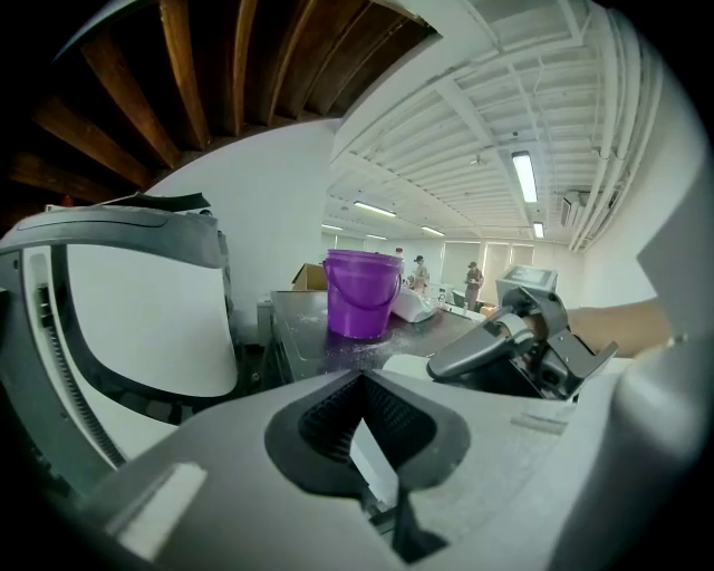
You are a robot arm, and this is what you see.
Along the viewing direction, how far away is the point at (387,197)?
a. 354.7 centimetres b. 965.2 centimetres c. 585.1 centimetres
a
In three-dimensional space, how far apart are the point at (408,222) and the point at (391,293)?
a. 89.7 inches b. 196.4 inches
b
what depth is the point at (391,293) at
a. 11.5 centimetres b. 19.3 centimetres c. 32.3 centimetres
c
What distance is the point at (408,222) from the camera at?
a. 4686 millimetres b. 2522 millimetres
a
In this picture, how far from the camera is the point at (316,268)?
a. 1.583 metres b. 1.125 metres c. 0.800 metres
b
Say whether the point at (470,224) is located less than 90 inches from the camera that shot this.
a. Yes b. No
b
